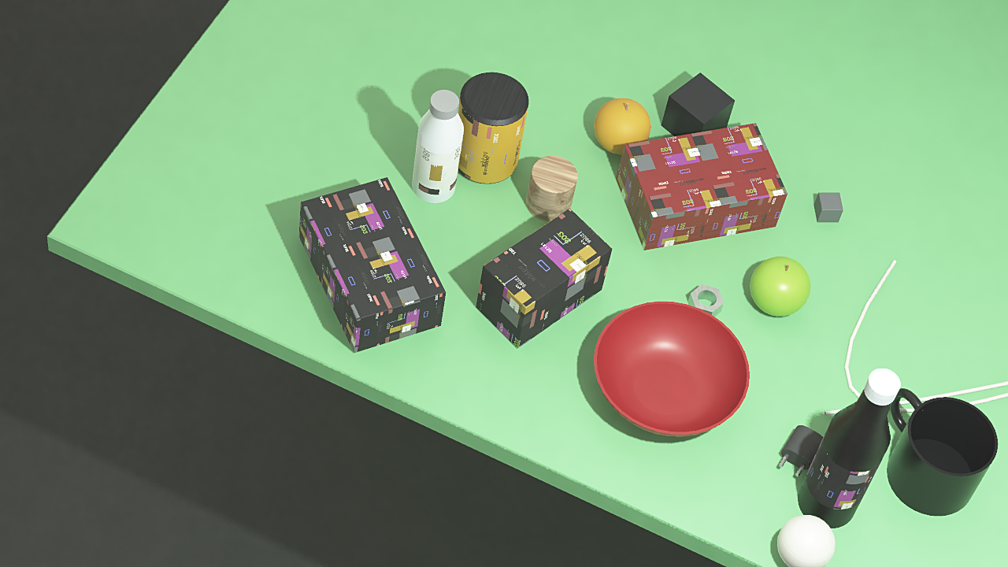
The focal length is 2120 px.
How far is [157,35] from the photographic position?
3.247 meters

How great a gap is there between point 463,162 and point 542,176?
0.094 metres

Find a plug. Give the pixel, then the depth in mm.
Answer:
[801, 448], 2162 mm

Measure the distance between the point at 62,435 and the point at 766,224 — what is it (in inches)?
41.10

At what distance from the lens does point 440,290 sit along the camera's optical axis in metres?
2.174

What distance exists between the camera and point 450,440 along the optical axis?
289.5cm

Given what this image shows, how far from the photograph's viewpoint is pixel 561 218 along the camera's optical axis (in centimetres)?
222.6

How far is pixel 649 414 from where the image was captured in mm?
2187

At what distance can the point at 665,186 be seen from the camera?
2285mm

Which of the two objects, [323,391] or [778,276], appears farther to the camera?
[323,391]

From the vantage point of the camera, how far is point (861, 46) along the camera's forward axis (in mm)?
2517

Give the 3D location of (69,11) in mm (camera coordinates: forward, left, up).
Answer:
(3255, 666, 417)

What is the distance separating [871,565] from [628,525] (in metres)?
0.759

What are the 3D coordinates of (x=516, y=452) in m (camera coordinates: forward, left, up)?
(2.149, -0.013, -0.171)

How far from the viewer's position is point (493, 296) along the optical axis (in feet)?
7.215

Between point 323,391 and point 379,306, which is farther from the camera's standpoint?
point 323,391

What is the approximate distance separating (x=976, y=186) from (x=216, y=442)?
107.4cm

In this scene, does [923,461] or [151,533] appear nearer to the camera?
[923,461]

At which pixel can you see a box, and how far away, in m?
(700,186), 2.290 m
